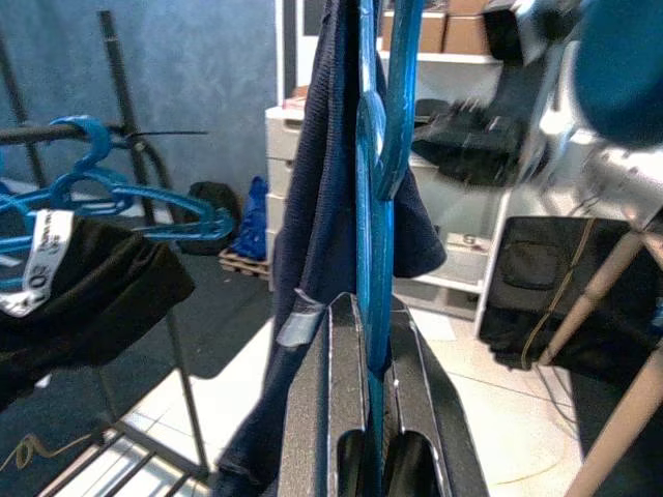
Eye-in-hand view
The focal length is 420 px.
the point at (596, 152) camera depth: 346 millimetres
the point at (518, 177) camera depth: 313 millimetres
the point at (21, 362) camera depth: 376 millimetres
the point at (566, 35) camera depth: 281 millimetres
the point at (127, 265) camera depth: 412 millimetres
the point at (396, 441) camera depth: 68 millimetres
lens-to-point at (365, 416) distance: 67 millimetres
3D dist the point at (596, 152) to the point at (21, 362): 523 millimetres
